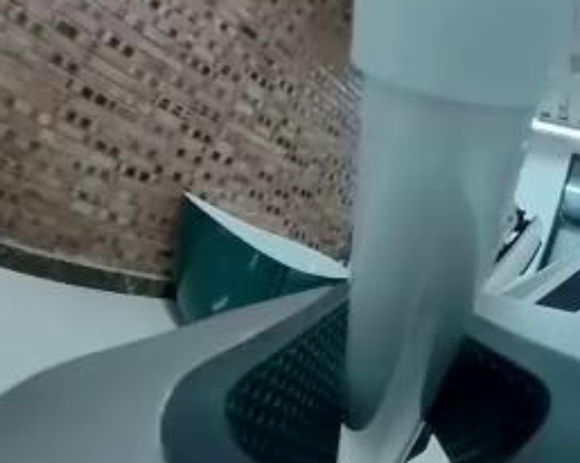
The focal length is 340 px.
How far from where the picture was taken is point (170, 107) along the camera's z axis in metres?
1.50

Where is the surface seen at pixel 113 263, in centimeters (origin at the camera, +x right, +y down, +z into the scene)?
(-84.4, 18.5, 169.2)

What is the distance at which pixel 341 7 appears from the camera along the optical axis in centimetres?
177.9

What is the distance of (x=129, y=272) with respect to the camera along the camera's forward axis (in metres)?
1.77

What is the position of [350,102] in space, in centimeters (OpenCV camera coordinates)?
(40.6, -88.4, 222.5)

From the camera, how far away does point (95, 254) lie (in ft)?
5.29

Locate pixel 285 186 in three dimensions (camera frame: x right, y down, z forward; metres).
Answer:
(-0.033, -0.281, 2.194)

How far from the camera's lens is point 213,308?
5.162ft

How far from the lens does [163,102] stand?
1.48 meters

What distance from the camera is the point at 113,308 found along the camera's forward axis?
1.62 meters

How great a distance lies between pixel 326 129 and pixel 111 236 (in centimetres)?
139.6

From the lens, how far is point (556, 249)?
348.4 cm

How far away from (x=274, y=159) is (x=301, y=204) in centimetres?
44.2

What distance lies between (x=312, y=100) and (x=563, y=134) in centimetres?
284.5

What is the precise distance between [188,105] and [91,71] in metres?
0.46

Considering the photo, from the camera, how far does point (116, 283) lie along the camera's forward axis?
1.73 meters

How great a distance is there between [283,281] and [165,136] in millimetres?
837

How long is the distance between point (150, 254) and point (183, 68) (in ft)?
3.04

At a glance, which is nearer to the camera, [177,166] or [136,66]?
[136,66]
